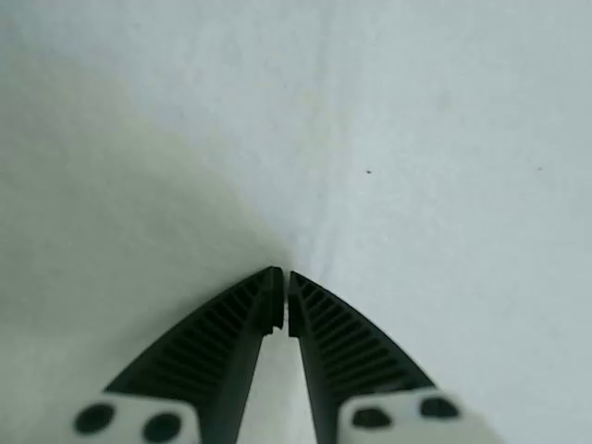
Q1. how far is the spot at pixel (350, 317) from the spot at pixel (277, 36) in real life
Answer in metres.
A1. 0.07

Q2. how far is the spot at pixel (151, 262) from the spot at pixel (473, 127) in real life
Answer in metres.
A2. 0.10

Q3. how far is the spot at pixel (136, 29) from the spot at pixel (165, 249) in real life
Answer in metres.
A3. 0.06

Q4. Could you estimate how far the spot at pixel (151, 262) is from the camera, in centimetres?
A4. 11

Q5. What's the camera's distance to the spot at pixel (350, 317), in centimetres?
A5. 10

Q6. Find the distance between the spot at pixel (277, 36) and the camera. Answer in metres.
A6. 0.11

